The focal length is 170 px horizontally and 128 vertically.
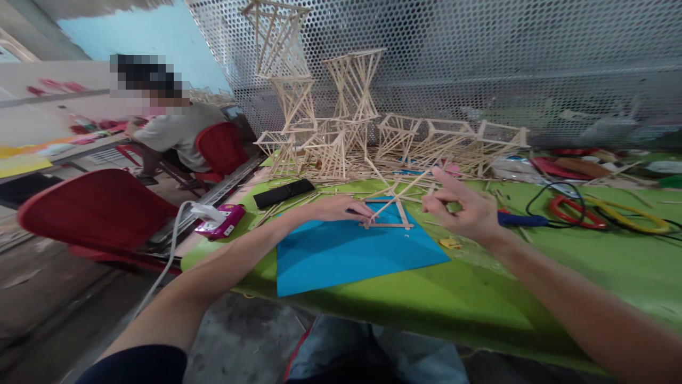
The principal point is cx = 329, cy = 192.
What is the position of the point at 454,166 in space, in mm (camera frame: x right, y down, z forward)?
(390, -107, 524)

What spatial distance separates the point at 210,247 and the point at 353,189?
371 mm

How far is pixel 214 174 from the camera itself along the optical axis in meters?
1.361

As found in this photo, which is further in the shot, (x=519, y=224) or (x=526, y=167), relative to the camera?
(x=526, y=167)

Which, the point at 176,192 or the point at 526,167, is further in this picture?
the point at 176,192

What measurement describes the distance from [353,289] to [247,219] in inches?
11.66

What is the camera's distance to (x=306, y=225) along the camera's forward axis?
0.373 metres

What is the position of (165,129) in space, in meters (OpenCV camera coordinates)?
(-0.902, -0.462, 0.925)

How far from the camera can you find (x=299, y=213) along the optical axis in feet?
1.027

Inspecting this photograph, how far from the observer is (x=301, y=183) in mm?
673

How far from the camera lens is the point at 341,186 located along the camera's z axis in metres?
0.480

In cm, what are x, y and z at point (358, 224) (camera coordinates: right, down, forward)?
(6.3, 9.2, 36.3)

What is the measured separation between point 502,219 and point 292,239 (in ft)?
1.384

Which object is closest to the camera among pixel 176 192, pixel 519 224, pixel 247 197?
pixel 519 224

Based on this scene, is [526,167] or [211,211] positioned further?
[526,167]

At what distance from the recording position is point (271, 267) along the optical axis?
0.995 feet

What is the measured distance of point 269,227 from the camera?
0.980ft

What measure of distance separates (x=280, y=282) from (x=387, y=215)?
27.0 cm

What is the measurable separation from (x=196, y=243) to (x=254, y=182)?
0.866 ft

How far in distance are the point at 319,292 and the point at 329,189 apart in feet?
0.989

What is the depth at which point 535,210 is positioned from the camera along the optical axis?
14.94 inches

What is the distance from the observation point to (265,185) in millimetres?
520

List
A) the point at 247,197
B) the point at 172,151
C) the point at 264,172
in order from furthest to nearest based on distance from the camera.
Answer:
the point at 172,151 > the point at 264,172 > the point at 247,197
